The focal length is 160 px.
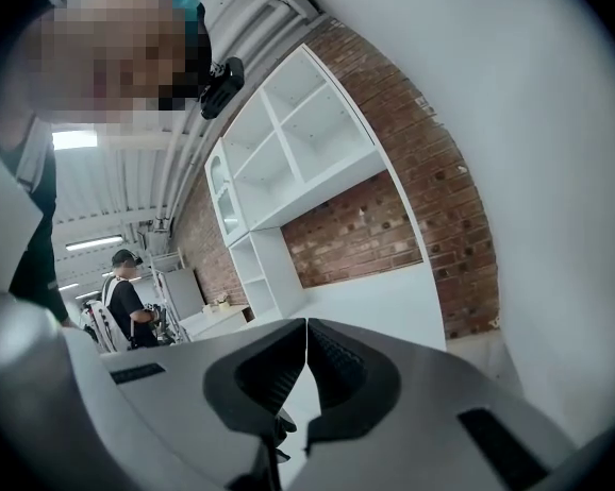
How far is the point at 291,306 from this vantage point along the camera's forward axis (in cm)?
86.2

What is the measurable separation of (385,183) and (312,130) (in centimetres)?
42.5

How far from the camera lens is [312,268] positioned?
3.351 feet

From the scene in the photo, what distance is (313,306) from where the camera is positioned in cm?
85.4

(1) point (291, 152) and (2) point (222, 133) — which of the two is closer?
(1) point (291, 152)

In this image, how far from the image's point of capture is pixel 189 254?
2.54 metres

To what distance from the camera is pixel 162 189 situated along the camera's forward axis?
167.6cm

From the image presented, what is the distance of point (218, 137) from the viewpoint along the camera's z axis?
1412mm

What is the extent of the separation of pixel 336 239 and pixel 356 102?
2.476 ft

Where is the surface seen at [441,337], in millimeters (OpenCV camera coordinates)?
(321, 224, 290)

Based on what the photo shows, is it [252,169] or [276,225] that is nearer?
[252,169]

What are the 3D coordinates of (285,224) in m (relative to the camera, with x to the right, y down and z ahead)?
(-0.148, -0.141, 1.077)

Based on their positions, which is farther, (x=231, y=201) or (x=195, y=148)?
(x=195, y=148)

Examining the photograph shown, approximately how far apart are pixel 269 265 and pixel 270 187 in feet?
1.64

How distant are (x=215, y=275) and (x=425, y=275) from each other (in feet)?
7.36

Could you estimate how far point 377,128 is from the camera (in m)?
0.63

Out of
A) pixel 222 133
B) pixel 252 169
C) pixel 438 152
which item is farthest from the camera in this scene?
pixel 222 133

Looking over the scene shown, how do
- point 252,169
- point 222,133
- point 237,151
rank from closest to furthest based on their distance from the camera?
point 252,169
point 237,151
point 222,133

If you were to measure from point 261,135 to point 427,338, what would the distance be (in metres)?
1.30

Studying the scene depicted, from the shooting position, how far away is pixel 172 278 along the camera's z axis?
212.3 centimetres

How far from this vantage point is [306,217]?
96.8 cm

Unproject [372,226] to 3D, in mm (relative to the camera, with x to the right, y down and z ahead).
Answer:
(322, -92, 756)

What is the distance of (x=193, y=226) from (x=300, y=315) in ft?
7.61
